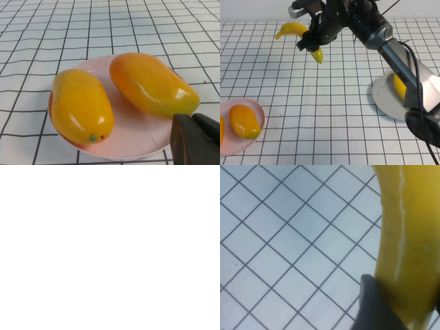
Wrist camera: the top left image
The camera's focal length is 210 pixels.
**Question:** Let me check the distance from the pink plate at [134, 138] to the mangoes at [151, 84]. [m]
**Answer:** That's roughly 0.069 meters.

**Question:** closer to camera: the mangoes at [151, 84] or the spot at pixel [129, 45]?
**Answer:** Going with the mangoes at [151, 84].

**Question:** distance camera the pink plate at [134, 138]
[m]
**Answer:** Roughly 0.245 meters.

